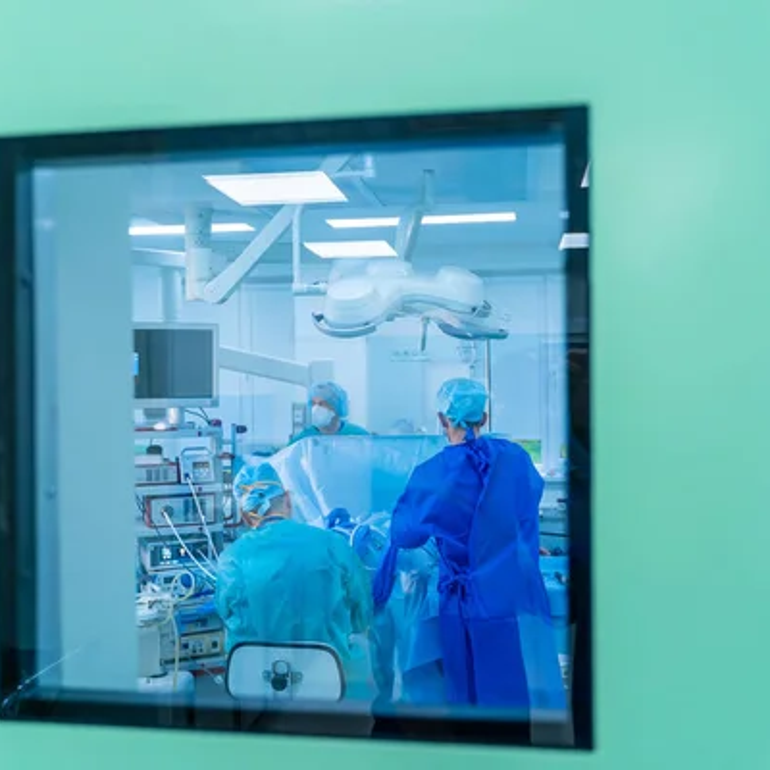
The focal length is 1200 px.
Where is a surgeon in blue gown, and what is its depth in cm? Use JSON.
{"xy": [482, 561], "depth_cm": 493.5}
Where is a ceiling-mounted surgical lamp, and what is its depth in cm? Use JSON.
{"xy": [409, 301], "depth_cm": 446.3}
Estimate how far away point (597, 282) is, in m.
2.796
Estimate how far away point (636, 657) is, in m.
2.809
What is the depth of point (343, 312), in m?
4.445
